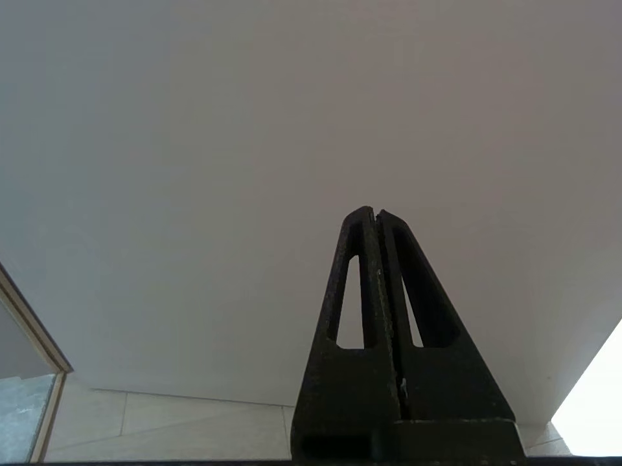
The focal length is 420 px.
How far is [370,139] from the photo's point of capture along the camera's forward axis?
458 millimetres

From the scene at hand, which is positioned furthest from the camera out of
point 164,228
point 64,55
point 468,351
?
point 164,228

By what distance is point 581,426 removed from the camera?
0.812 meters

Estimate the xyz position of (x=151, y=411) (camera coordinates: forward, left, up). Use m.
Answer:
(0.856, 0.318, -0.357)

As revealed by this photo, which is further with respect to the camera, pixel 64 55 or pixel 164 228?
pixel 164 228

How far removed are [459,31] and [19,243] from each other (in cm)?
64.6

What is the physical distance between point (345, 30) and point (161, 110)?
21.7 cm

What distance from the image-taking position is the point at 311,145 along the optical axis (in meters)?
0.473

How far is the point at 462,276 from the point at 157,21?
1.527 ft

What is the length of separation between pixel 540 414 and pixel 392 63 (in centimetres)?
72.1

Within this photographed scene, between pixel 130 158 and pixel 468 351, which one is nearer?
pixel 468 351

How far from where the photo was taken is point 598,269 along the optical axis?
529 mm

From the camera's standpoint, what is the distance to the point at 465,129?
1.434 ft

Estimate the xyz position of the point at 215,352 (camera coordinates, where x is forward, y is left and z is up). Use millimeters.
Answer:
(751, 167, -210)

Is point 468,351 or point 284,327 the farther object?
point 284,327

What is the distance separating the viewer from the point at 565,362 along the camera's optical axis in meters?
0.661

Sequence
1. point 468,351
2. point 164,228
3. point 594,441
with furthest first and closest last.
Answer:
point 594,441, point 164,228, point 468,351

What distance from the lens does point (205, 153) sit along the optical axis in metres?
0.497

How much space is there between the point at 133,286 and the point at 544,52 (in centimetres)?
61.7

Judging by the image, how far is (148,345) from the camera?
0.763 metres

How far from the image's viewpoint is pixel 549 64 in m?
0.385

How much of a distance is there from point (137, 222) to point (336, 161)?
28.6 centimetres

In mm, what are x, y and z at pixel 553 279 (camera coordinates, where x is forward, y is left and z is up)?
(549, -326, -62)
